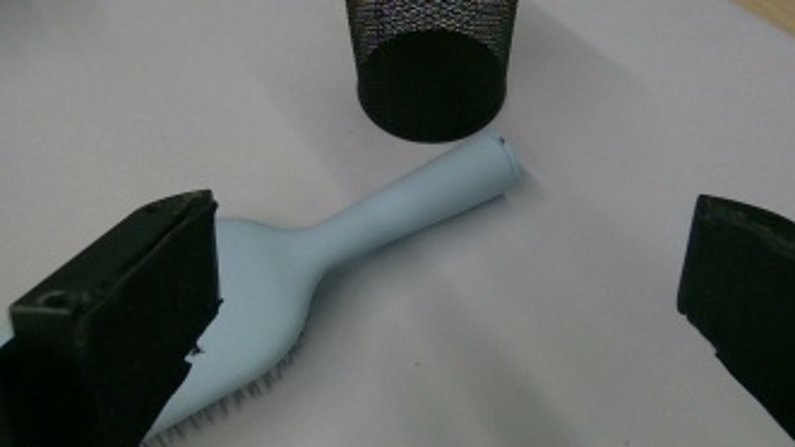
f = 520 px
**Looking at the brush handle at [471, 174], how wide is it?**
approximately 2.3 cm

**Find the distance between the brush handle at [471, 174] and the camera.**
approximately 23.3 cm

**How long does the brush handle at [471, 174] measure from end to end?**
approximately 9.9 cm

